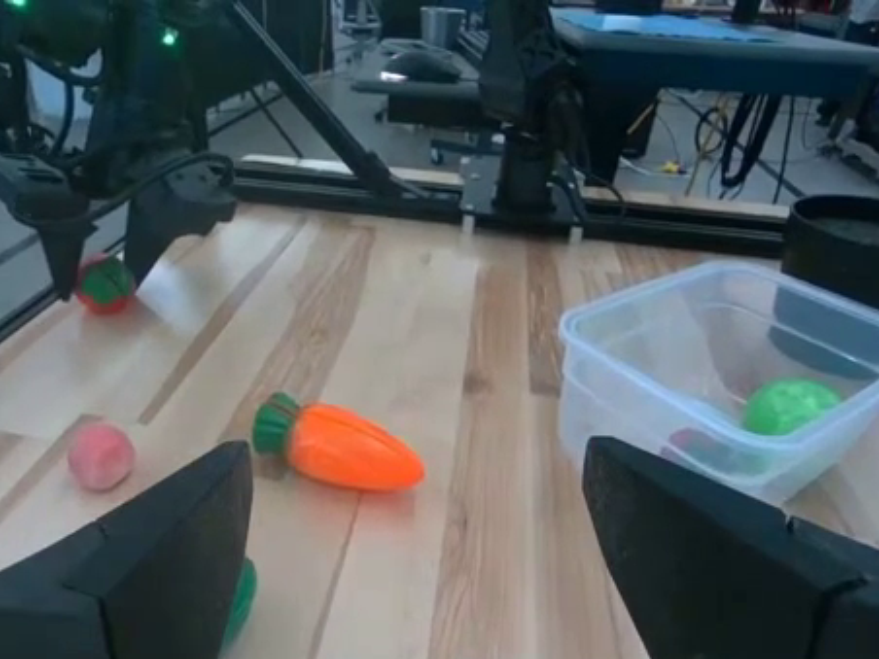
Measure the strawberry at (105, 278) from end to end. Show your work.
Physical size ≈ 4.3 cm
Edges: (105, 255), (105, 313)
Size in pixels = 313 − 255 = 58 px
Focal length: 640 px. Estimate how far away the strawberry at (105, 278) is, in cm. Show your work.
Depth = focal length × physical size ÷ size in pixels = 640 × 4.3 ÷ 58 = 47.4 cm
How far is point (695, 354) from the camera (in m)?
0.405
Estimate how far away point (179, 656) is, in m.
0.075
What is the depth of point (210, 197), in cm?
41.6
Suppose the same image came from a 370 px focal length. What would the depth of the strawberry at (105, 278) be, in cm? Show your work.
Depth = focal length × physical size ÷ size in pixels = 370 × 4.3 ÷ 58 = 27.4 cm
